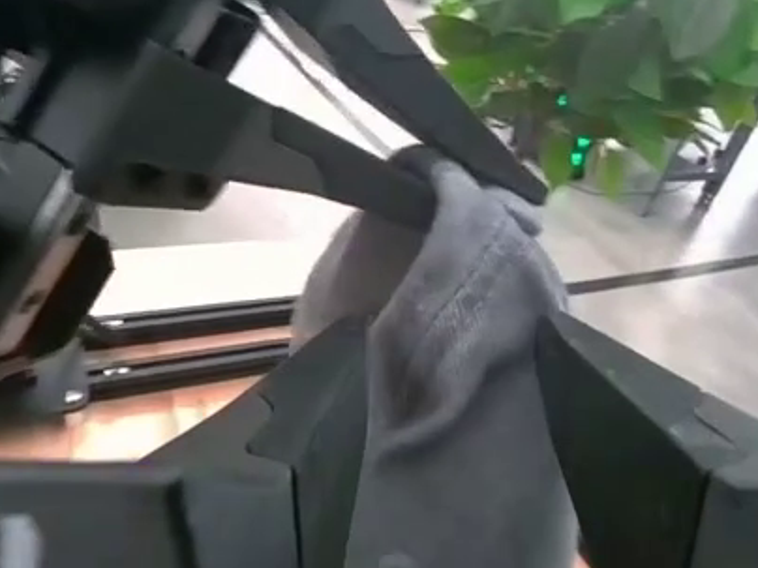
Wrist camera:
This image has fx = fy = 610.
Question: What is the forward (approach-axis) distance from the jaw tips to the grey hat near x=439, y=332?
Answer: ~0.5 inches.

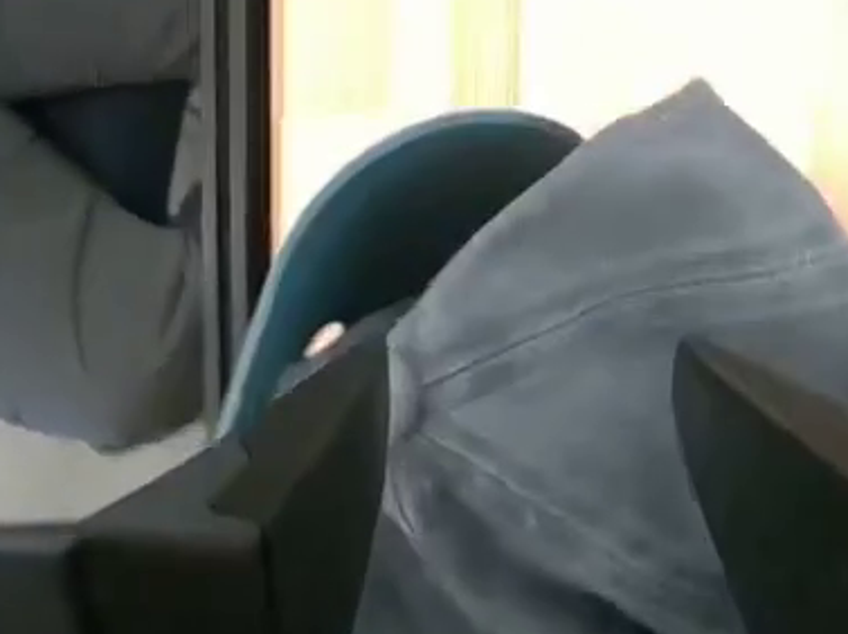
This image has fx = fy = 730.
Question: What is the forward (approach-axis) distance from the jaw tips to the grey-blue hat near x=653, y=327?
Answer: ~0.4 inches.

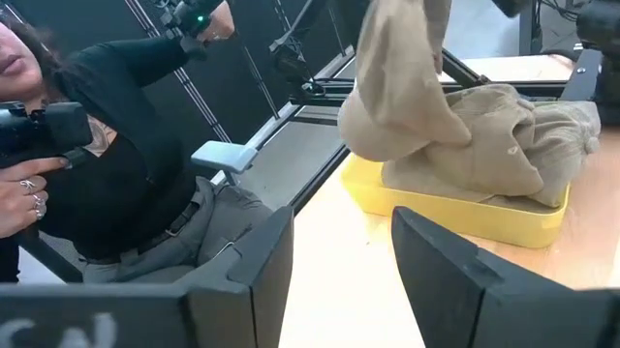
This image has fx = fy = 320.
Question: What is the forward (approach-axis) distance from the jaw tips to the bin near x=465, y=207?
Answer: ~8.4 inches.

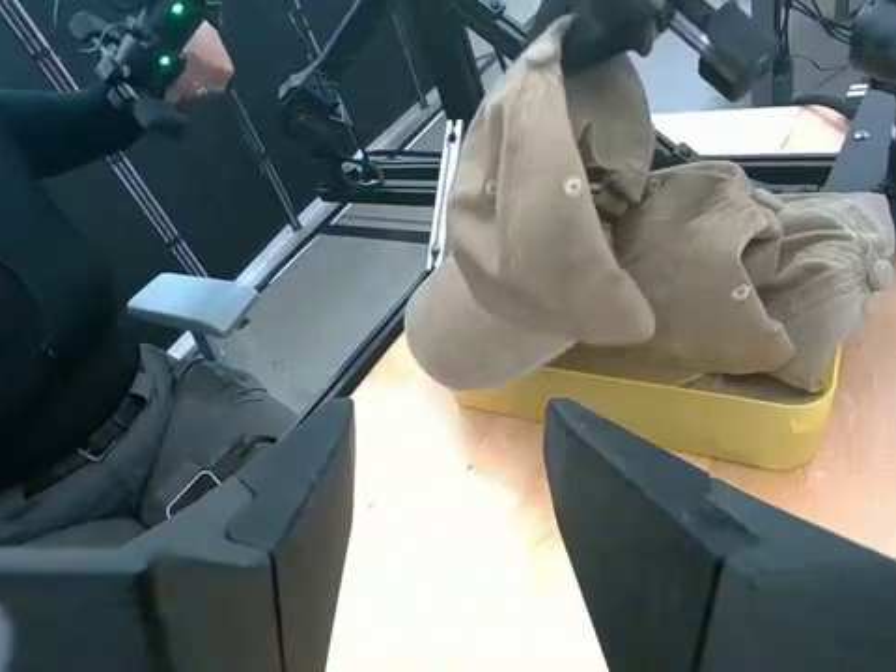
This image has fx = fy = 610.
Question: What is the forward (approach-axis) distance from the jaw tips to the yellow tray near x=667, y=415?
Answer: ~8.7 inches.

